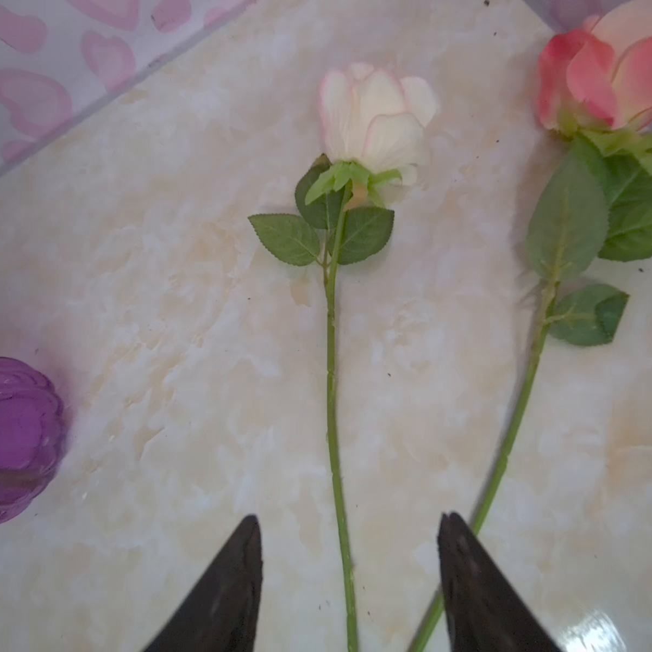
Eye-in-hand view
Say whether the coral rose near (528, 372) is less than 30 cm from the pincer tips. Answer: yes
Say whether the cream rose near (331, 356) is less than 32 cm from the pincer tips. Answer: yes
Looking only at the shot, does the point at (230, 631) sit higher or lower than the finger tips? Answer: lower
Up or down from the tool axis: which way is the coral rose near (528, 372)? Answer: down
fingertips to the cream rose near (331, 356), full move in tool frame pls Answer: 0.8 cm left, 3.1 cm down and 13.5 cm forward
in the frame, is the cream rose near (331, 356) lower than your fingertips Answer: no
